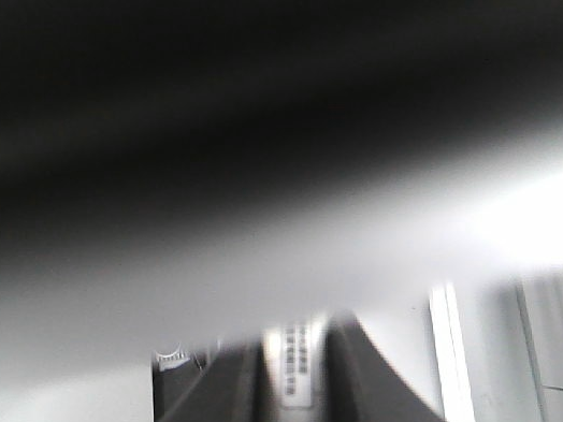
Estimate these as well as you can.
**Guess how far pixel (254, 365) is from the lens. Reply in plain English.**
Around 9.0 cm.

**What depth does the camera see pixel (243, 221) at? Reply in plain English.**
It's roughly 7.1 cm from the lens.

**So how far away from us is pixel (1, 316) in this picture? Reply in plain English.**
Close to 14.7 cm.

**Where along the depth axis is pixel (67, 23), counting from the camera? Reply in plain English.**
It's 3.5 cm away.

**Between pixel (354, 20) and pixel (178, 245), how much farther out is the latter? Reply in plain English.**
3.9 cm, approximately.

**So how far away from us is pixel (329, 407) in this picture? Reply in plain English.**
Roughly 8.8 cm.

